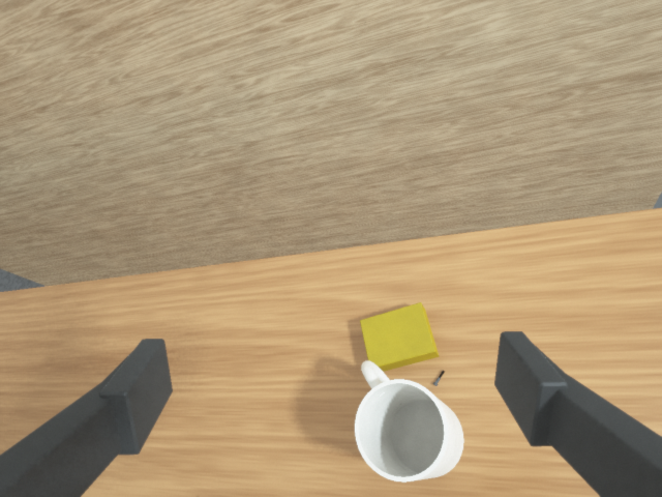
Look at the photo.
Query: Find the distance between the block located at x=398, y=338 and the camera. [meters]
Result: 0.444
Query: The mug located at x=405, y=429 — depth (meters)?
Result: 0.426
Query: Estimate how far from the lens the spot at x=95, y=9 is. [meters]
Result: 0.601
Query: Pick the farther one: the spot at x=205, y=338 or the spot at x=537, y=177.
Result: spot at x=537, y=177
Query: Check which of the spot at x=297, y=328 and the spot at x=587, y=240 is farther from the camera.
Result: spot at x=297, y=328
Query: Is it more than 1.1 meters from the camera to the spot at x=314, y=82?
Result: No
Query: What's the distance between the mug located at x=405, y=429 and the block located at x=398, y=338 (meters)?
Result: 0.089
